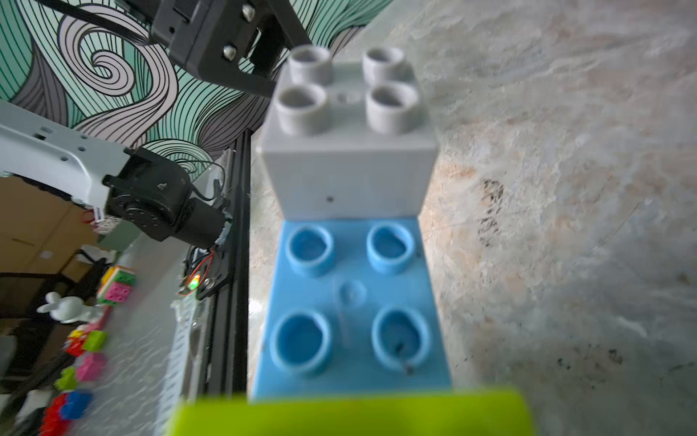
Roughly how far is pixel x=551, y=359 from pixel x=194, y=249 in the actual scene? In cm, please. Answer: 48.7
Is the gap between the camera and pixel x=108, y=275 smaller than 100 centimetres? Return a boolean. Answer: True
Please tell me the depth of pixel x=194, y=249 as seen from the camera. In cm, please. Answer: 42.8
If I'm looking through this camera, how far away is pixel x=643, y=223? In cm, please. Answer: 14.2
So is pixel x=561, y=55 further from the camera than 10 centimetres, would you say? Return a boolean. Answer: True
Give me the range from the camera to pixel x=551, y=359. In cm, please. Answer: 13.6
Check if pixel x=474, y=363 is closer to camera than pixel x=428, y=216. Return a boolean. Answer: True
Next, the distance between pixel x=474, y=363 and pixel x=428, y=216. In cm, please. Answer: 10.9
